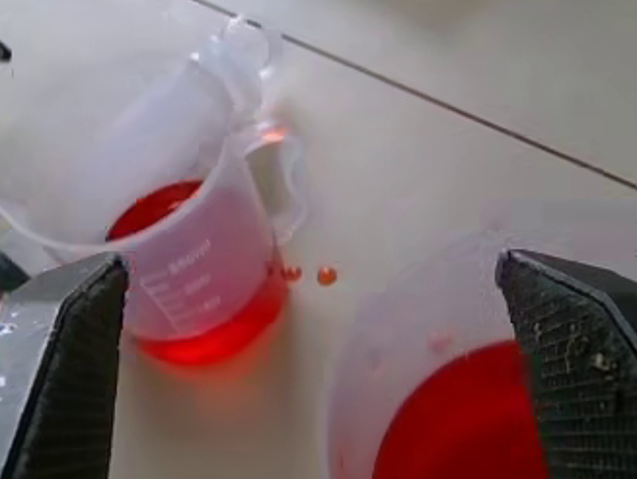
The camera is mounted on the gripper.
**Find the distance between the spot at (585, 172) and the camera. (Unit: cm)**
Approx. 28.8 cm

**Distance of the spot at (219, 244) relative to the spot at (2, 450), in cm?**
Approx. 16.8 cm

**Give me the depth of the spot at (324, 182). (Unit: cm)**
Approx. 30.8 cm

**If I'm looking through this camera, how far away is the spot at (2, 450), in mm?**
Approx. 60 mm

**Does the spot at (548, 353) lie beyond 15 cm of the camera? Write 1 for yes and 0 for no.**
0

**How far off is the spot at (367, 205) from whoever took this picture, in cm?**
Approx. 29.9 cm

